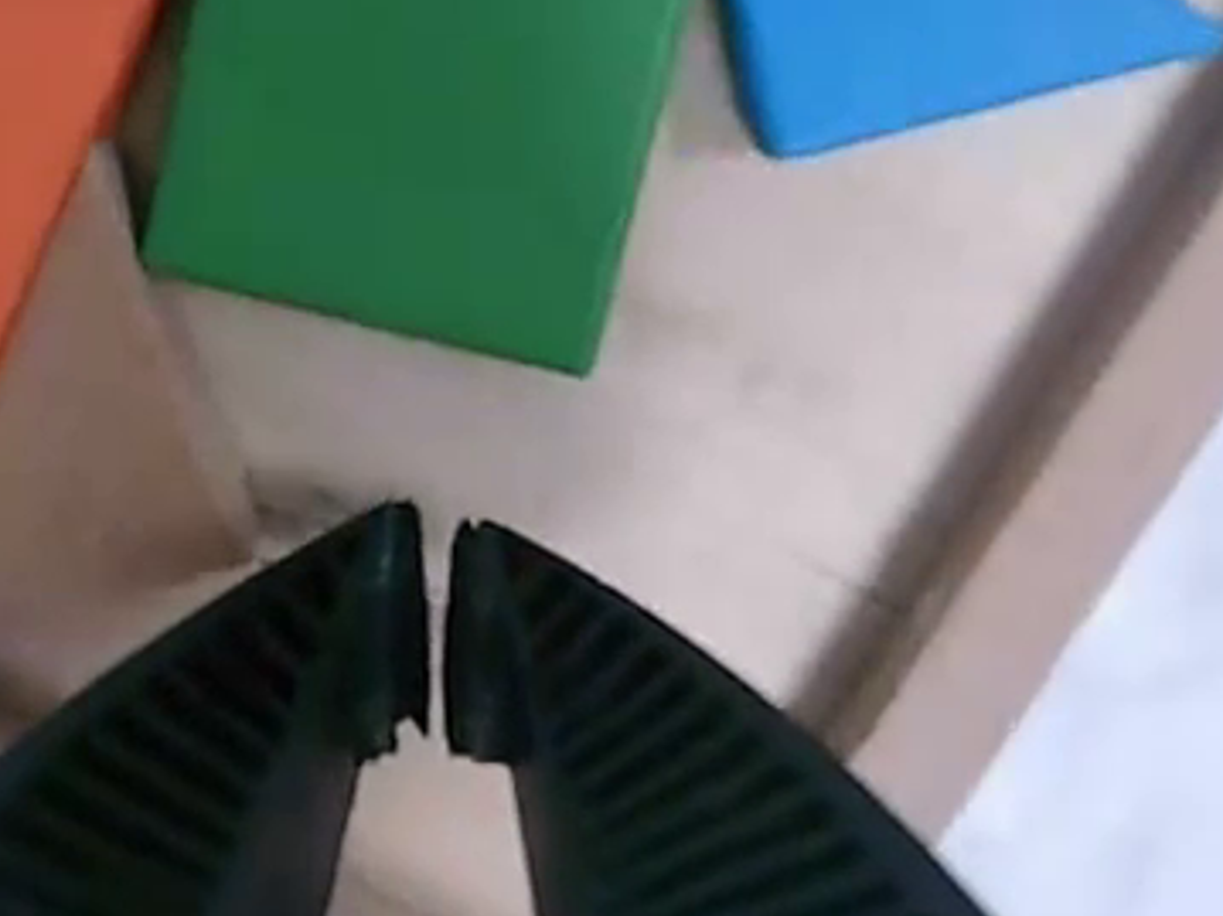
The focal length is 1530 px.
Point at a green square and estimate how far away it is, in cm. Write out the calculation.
Position in the image: (427, 56)
Opposite edges: (189, 34), (650, 142)
Size in pixels = √((650 - 189)² + (142 - 34)²) = 473 px
True size ≈ 3.5 cm
Depth = focal length · true size / size in pixels = 1530 · 3.5 / 473 = 11.3 cm
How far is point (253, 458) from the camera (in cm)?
12.7
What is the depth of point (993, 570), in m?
0.123
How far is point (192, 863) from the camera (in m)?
0.089
